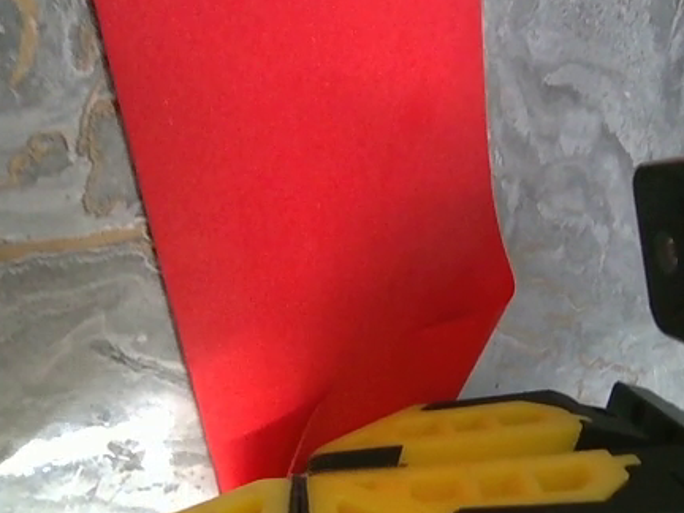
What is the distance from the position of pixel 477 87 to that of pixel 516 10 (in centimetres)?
2.4

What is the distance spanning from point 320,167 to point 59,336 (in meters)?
0.060

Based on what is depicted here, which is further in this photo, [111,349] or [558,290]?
[558,290]

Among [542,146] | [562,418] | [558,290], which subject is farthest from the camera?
[558,290]

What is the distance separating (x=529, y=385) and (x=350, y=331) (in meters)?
0.093

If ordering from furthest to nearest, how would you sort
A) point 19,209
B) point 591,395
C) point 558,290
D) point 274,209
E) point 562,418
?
point 591,395 > point 558,290 > point 562,418 > point 274,209 > point 19,209

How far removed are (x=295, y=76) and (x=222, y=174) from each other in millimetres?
24

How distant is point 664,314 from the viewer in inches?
5.84

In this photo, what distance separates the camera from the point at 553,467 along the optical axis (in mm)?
121

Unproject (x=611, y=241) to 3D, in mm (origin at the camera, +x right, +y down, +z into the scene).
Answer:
(96, -5, 229)

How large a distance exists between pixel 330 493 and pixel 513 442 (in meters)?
0.070

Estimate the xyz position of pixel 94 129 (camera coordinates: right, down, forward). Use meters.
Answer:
(-0.039, -0.020, 0.094)

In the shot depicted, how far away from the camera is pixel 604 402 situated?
255mm

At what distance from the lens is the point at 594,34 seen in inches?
7.56

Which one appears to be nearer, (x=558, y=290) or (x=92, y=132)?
(x=92, y=132)

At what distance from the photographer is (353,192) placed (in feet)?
0.444

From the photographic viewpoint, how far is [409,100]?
14.2 centimetres

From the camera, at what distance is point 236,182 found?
114 millimetres

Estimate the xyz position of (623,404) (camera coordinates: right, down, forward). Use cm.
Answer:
(7.3, 3.9, 16.6)

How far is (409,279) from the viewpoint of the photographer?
0.504ft

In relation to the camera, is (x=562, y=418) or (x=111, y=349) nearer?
(x=111, y=349)

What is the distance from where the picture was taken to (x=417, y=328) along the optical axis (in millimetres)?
160
